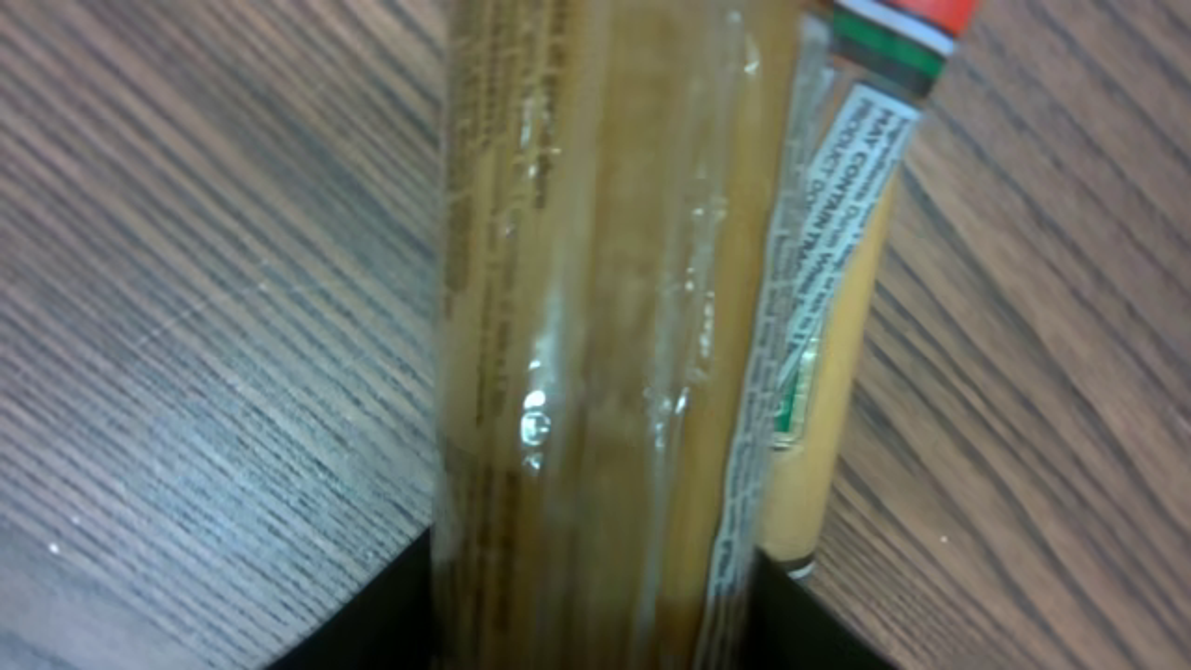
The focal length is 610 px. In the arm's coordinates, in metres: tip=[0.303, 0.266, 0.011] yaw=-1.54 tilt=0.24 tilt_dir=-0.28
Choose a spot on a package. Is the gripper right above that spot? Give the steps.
Package: at (626, 149)
Spot straight below the gripper: (582, 499)
Offset right in the picture ~ 0.004 m
Offset up in the picture ~ 0.060 m
Picture right, in the arm's axes = (cos(yaw), sin(yaw)) = (cos(-1.54), sin(-1.54)) = (0.031, -1.000)
Picture up, in the arm's axes = (-sin(yaw), cos(yaw)) = (1.000, 0.031)
Move = offset right * picture right + offset up * picture up = 0.004 * (0.031, -1.000) + 0.060 * (1.000, 0.031) = (0.060, -0.002) m
Goal = tip + move = (0.303, 0.266) + (0.060, -0.002) = (0.363, 0.264) m
Length of the move = sqrt(0.060**2 + (-0.002)**2) = 0.060 m
Lined up (within 0.02 m)? 0.060 >= 0.02, so no
